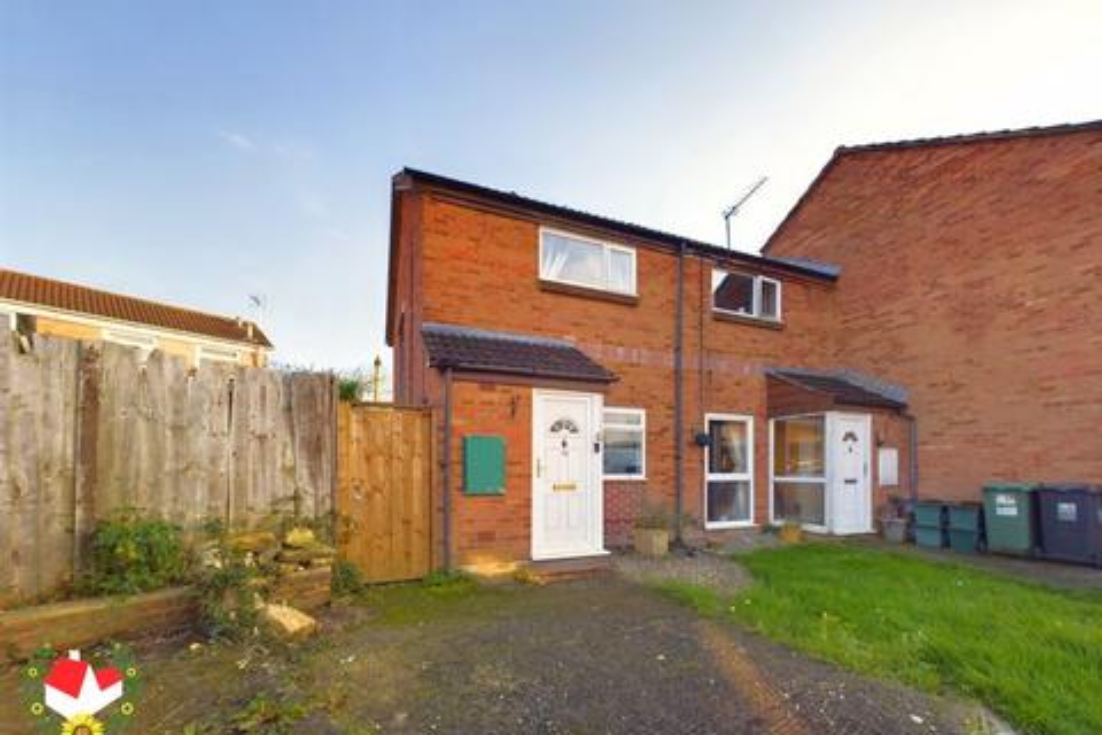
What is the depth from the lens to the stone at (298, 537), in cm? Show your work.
Edges: (284, 537), (317, 539)
Physical size parallel to the image plane ≈ 33.1 cm
Apparent size = √((317 − 284)² + (539 − 537)²) = 33 px
Focal length ≈ 560 px
Distance from the camera = focal length × physical size / apparent size = 560 × 33.1 / 33 = 561.7 cm
